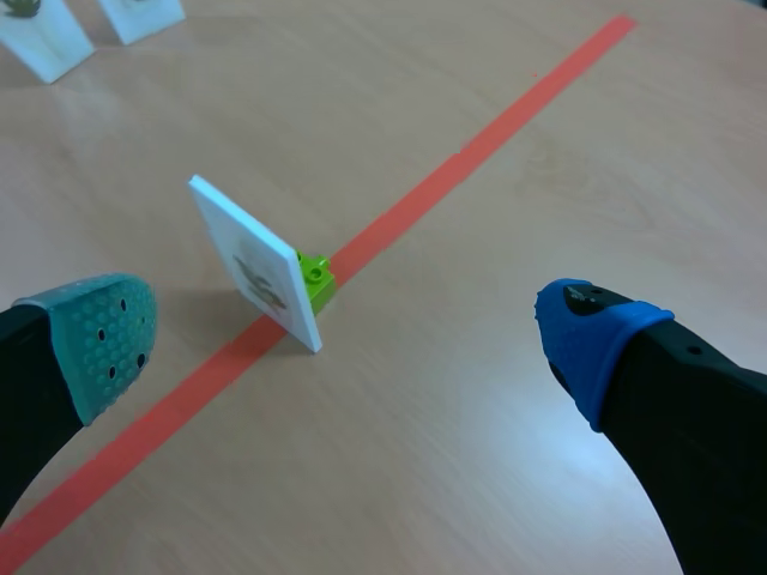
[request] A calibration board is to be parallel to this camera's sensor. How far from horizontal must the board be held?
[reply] 28 degrees
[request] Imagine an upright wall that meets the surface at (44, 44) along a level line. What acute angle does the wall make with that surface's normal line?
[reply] 80 degrees
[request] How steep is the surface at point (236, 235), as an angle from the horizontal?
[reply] 86 degrees
